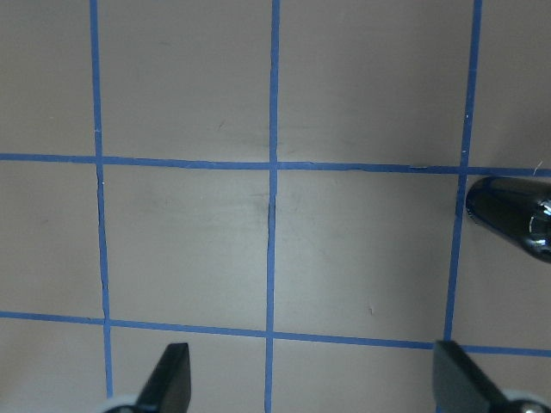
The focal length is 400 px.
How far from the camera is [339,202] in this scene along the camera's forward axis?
20.62 inches

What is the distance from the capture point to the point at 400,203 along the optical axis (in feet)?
1.693

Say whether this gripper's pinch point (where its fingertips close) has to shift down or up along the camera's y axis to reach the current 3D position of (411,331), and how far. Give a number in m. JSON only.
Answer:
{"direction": "down", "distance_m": 0.113}

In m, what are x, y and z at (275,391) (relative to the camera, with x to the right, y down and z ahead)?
(-0.006, 0.268, 0.575)

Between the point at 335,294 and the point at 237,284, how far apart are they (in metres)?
0.136

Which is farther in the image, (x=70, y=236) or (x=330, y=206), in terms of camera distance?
(x=70, y=236)

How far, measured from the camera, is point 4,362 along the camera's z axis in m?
0.614

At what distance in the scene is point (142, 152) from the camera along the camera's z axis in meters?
0.540

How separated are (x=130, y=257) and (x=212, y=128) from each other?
0.218 meters

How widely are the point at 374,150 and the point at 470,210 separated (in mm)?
139

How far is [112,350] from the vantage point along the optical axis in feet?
1.941

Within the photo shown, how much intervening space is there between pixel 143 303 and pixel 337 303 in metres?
0.277

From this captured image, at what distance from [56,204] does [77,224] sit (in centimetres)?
4.2

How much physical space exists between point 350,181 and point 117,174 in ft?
1.041

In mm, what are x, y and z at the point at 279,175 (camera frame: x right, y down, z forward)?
(0, -41, 526)

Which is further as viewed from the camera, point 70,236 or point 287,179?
point 70,236

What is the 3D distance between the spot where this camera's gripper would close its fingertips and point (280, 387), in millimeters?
460

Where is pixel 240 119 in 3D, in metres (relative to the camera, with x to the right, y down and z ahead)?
(-0.050, -0.113, 0.520)

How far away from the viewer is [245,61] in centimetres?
50.8

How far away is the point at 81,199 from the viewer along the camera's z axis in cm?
55.9

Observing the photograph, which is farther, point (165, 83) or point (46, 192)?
point (46, 192)

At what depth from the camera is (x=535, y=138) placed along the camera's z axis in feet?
1.600

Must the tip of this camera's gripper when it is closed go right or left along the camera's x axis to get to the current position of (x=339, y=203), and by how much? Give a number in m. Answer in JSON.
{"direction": "right", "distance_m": 0.068}

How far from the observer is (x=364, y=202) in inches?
20.49

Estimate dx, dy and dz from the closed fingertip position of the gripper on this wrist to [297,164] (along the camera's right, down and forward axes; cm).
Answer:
(1.2, -11.2, 36.1)
